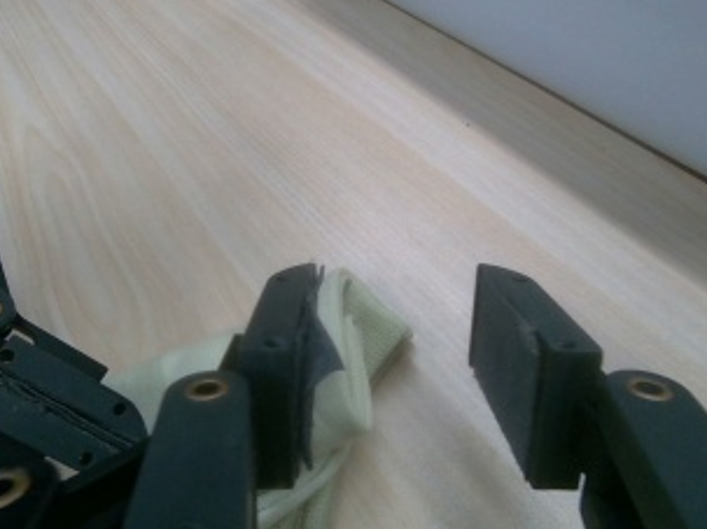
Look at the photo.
The depth of the spot at [171, 40] is 28cm.
The actual distance between the spot at [8, 467] and the spot at [24, 80] is close to 31cm.
Taking depth into account, the spot at [484, 315] and the spot at [94, 350] are 14cm apart.
Relative to the camera, the spot at [1, 383] sits at a depth of 11cm.
The difference in camera distance, the spot at [484, 315] minus the spot at [215, 413], is 4cm.
